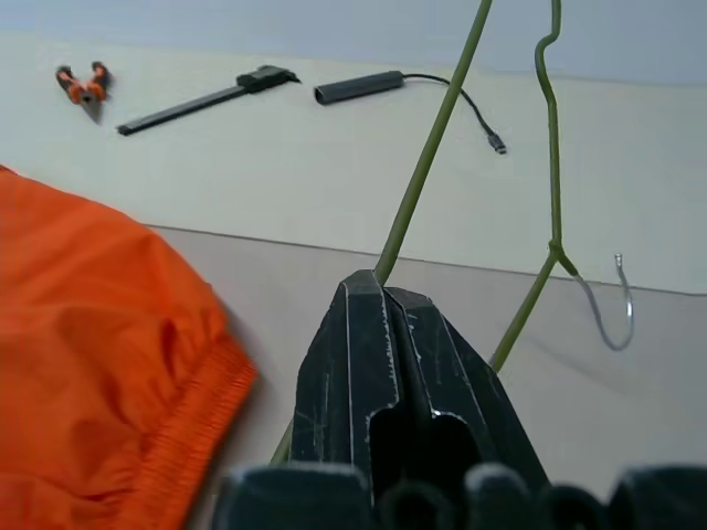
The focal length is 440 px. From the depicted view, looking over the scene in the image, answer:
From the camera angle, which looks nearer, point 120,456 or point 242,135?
point 120,456

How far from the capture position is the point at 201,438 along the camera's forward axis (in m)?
0.201

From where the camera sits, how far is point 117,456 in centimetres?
18.9

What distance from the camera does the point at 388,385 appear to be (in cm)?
6.1

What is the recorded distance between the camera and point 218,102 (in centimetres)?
48.6

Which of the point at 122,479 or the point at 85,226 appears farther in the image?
the point at 85,226

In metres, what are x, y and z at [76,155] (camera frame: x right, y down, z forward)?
(-0.256, -0.103, 0.410)

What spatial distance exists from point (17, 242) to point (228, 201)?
0.152 metres

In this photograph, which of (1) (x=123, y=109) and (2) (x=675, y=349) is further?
(1) (x=123, y=109)

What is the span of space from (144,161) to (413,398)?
0.417 m

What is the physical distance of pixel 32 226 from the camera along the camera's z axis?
290 mm

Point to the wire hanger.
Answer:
[430, 142]

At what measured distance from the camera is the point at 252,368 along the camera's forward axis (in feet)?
0.745

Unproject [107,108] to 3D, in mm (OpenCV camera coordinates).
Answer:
(-261, -168, 471)

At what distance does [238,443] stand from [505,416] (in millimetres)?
186

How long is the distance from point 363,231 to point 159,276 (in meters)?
0.154

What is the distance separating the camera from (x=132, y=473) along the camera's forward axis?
186 mm

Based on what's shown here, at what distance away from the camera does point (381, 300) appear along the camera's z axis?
0.077m

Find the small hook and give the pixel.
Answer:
(631, 315)
